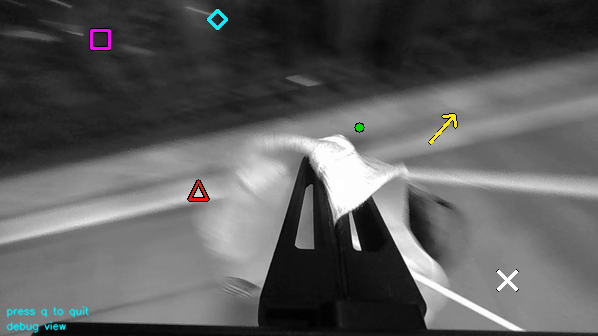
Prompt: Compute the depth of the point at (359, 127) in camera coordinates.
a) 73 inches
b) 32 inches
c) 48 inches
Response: b

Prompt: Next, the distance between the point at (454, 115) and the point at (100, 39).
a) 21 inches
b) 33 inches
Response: b

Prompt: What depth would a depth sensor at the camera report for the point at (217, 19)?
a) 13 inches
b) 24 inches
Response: b

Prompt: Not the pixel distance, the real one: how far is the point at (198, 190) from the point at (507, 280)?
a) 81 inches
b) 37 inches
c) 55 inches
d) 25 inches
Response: b

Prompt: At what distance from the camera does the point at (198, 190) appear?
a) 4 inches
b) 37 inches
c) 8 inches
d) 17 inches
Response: b

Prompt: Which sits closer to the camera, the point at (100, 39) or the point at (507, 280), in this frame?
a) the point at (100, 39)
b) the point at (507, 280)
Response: a

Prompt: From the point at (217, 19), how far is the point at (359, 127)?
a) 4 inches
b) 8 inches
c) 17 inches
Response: c

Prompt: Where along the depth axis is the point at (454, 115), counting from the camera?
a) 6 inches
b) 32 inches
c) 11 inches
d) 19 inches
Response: b

